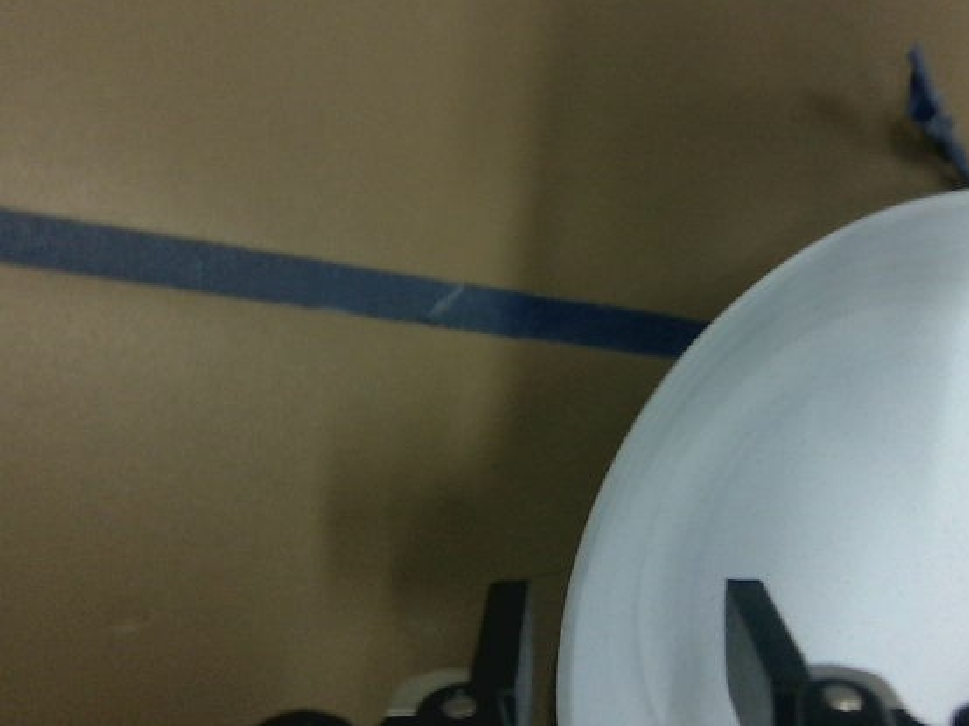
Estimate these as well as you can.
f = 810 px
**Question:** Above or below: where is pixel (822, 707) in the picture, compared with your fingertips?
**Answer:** Below

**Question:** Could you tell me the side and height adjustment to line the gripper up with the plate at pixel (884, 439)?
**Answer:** Right: 7.0 cm, then up: 2.5 cm

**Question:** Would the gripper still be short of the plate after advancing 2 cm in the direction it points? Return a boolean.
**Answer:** True

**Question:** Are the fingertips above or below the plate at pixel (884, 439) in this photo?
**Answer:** Below

